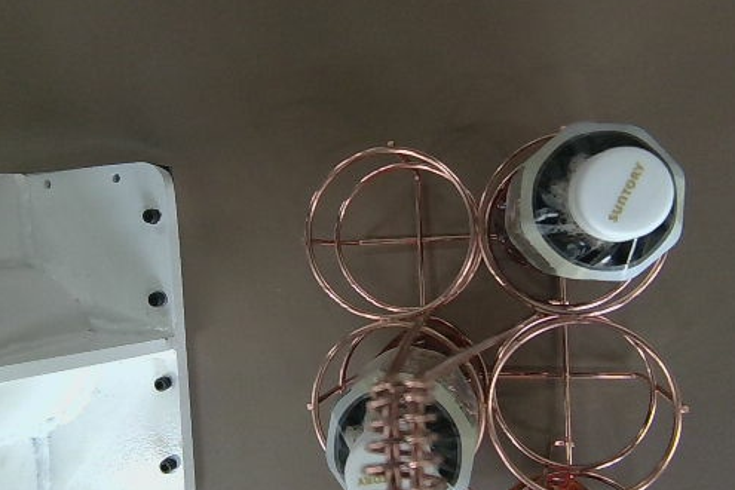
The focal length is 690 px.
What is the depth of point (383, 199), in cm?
45.8
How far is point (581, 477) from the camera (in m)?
0.43
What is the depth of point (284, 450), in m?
0.48
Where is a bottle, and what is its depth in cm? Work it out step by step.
Pixel: (594, 201)
Endpoints: (590, 278), (599, 124)
Size in pixels = √((599 - 590)² + (278 - 124)²) = 154 px
Actual size ≈ 5.8 cm
Distance from the camera = focal length · actual size / size in pixels = 690 · 5.8 / 154 = 26.0 cm
